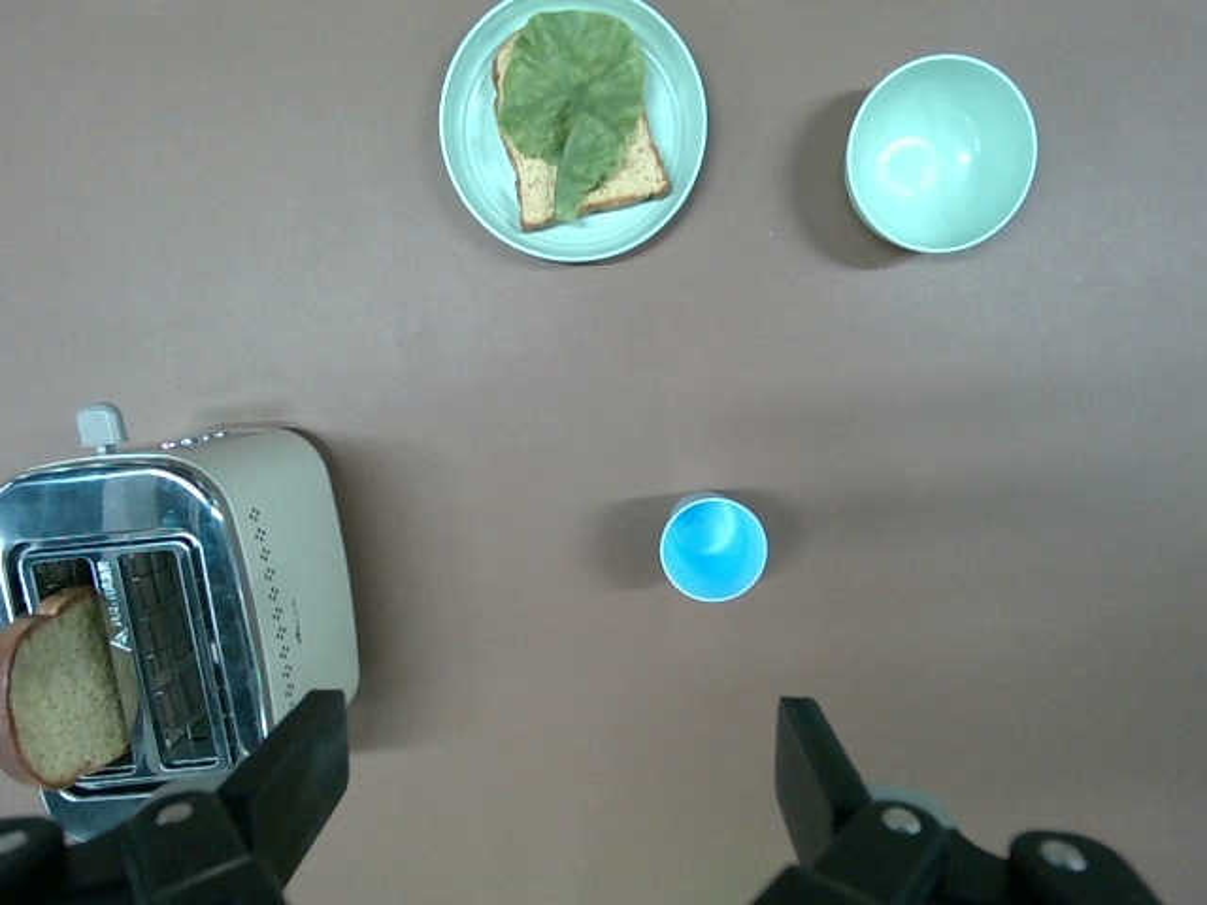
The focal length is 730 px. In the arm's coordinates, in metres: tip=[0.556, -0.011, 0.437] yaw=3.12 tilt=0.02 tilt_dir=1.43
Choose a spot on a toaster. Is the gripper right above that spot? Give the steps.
Toaster: at (208, 542)
Going straight down, the gripper lands at: (599, 477)
Gap right in the picture ≈ -0.231 m
Gap up in the picture ≈ -0.011 m
Picture right, in the arm's axes = (cos(yaw), sin(yaw)) = (cos(3.12), sin(3.12)) = (-1.000, 0.022)
Picture up, in the arm's axes = (-sin(yaw), cos(yaw)) = (-0.022, -1.000)
Move = gap right × picture right + gap up × picture up = -0.231 × (-1.000, 0.022) + (-0.011) × (-0.022, -1.000) = (0.231, 0.006) m
New position = tip + move = (0.556, -0.011) + (0.231, 0.006) = (0.787, -0.005) m
Length of the move = √(0.231² + 0.006²) = 0.231 m
Lined up (within 0.02 m)? 0.231 ≥ 0.02, so no
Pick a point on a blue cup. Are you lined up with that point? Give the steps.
Blue cup: at (713, 542)
Going straight down, the gripper lands at: (599, 477)
Gap right in the picture ≈ 0.093 m
Gap up in the picture ≈ -0.054 m
Picture right, in the arm's axes = (cos(yaw), sin(yaw)) = (cos(3.12), sin(3.12)) = (-1.000, 0.022)
Picture up, in the arm's axes = (-sin(yaw), cos(yaw)) = (-0.022, -1.000)
Move = gap right × picture right + gap up × picture up = 0.093 × (-1.000, 0.022) + (-0.054) × (-0.022, -1.000) = (-0.092, 0.056) m
New position = tip + move = (0.556, -0.011) + (-0.092, 0.056) = (0.464, 0.045) m
Length of the move = √((-0.092)² + 0.056²) = 0.108 m
Lined up (within 0.02 m)? 0.108 ≥ 0.02, so no
